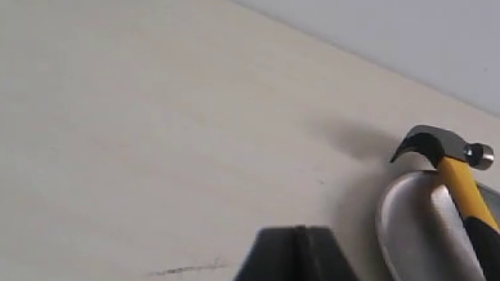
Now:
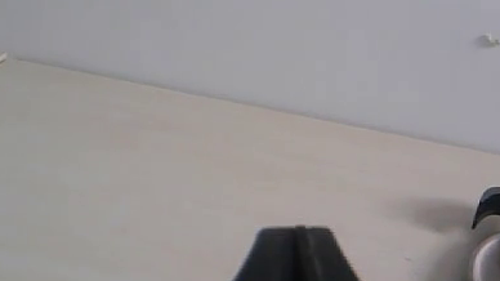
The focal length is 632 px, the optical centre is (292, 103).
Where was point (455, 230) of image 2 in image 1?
[372, 159]
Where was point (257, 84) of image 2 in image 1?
out of view
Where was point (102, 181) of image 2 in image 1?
[6, 35]
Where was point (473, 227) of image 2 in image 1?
[392, 161]
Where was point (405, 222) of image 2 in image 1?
[326, 142]
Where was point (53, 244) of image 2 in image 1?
out of view
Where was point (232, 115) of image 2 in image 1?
out of view
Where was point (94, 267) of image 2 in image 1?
out of view
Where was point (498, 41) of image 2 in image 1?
out of view
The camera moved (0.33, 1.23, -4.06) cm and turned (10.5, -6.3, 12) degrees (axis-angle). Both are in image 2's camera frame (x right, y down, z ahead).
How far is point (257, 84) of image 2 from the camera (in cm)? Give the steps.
Match in image 1: out of view, so can't triangulate
Estimated depth ~ 70.7 cm
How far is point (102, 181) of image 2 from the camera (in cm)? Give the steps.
Match in image 1: (6, 35)
Lens distortion: small
Corrected for the turn = (6, 35) rotated by (-10.5, 6.3, -12) degrees = (89, 203)
Shift in y = 203 - 181 = 22 px
Pixels from centre = 203 - 103 = 100 px
Depth = (focal length * move down - pixels from centre * move ahead) / shift = (632 * 1.23 - 100 * (-4.06)) / 22 = (777.36 - (-406)) / 22 = 1183.36 / 22 = 53.8 cm
